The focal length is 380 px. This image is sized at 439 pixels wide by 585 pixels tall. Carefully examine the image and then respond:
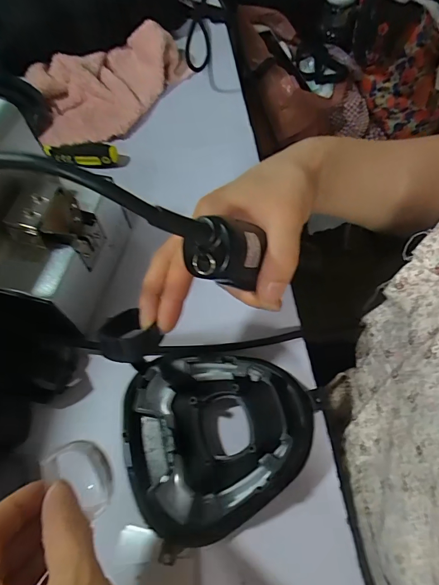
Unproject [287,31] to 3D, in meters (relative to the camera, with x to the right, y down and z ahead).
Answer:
(0.162, -0.618, 0.911)

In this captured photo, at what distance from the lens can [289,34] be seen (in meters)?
0.93

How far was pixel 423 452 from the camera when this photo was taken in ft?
0.71

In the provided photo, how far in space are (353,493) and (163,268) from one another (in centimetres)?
23.1

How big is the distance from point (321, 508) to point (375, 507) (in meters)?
0.04

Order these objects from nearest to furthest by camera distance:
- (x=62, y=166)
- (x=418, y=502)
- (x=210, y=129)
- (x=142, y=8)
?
(x=62, y=166), (x=418, y=502), (x=210, y=129), (x=142, y=8)

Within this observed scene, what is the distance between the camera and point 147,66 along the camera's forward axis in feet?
1.62

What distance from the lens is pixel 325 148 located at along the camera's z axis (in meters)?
0.29

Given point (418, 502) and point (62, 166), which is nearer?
point (62, 166)

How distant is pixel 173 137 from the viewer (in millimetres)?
487

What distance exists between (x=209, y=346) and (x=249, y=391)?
5.8cm

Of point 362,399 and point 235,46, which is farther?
point 235,46

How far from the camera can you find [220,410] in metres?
0.32

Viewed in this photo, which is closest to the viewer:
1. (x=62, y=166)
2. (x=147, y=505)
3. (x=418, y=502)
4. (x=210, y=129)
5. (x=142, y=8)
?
(x=62, y=166)

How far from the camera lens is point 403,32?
2.414 ft

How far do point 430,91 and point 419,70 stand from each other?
55 mm

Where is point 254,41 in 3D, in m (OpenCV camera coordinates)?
(0.067, -0.482, 0.739)

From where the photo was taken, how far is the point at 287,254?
241 mm

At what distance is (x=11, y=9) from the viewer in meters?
0.49

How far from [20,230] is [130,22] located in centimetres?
57.3

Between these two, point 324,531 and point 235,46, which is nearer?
point 324,531

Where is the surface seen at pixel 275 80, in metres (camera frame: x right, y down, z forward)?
(0.103, -0.394, 0.715)

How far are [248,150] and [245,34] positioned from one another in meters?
0.36
